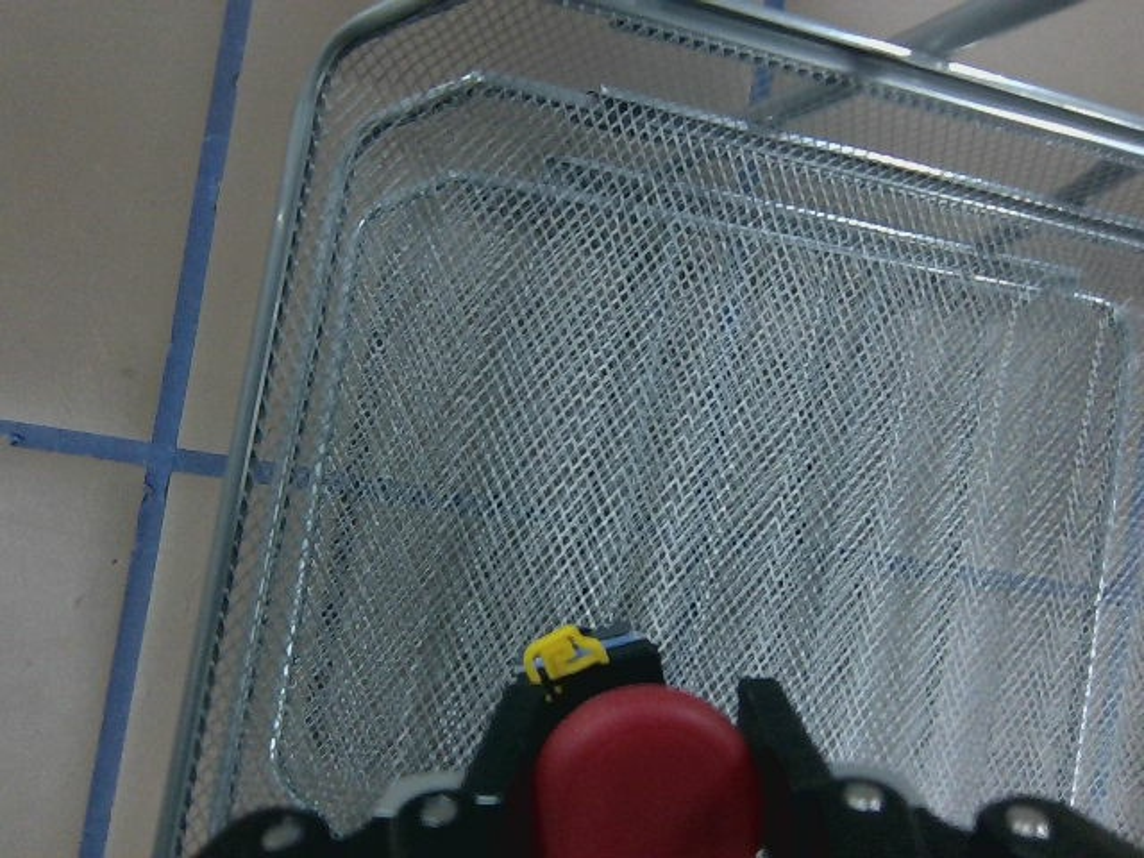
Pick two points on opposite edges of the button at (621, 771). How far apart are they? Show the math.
Real size ≈ 3.4 cm
Edge pixels: (535, 771), (751, 771)
Size in the image = 751 − 535 = 216 px
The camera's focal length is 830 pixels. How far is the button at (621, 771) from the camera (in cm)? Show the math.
Depth = focal length × real size ÷ size in the image = 830 × 3.4 ÷ 216 = 13.1 cm
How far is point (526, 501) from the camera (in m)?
0.36
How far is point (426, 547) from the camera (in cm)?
35.8
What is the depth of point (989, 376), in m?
0.39
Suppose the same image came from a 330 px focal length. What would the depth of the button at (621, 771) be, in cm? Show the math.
Depth = focal length × real size ÷ size in the image = 330 × 3.4 ÷ 216 = 5.2 cm
